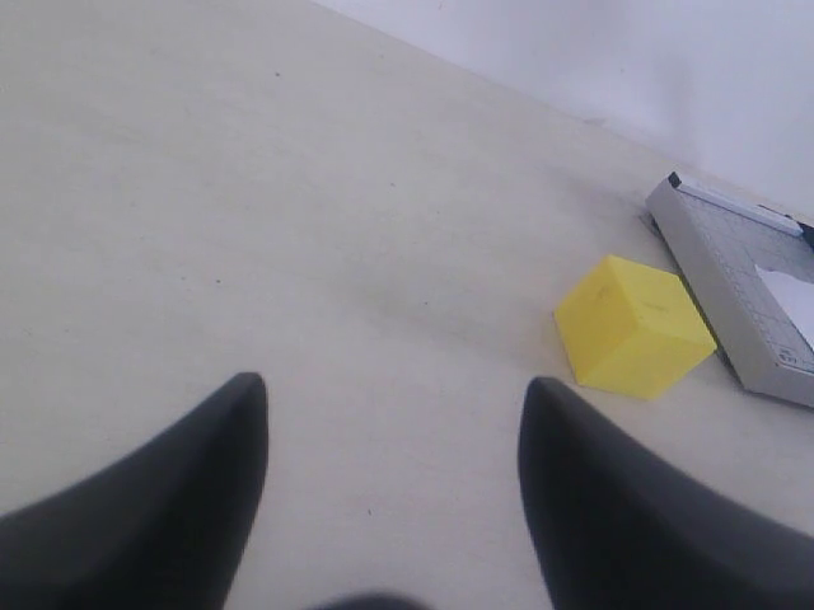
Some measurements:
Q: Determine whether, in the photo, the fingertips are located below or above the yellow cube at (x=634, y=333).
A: Below.
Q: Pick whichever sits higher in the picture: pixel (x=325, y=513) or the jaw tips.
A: The jaw tips.
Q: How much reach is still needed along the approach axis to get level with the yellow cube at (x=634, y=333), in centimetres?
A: Roughly 21.4 cm.
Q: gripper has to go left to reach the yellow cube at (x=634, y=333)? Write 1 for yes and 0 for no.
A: 0
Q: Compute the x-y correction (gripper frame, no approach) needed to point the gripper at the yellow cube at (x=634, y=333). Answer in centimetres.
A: Right 13.9 cm, down 8.4 cm.
